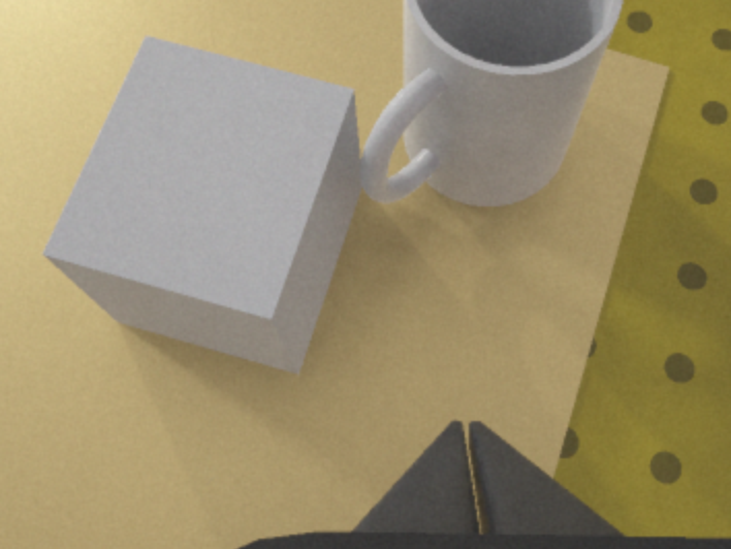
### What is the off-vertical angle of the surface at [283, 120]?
90°

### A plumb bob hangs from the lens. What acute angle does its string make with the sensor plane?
71°

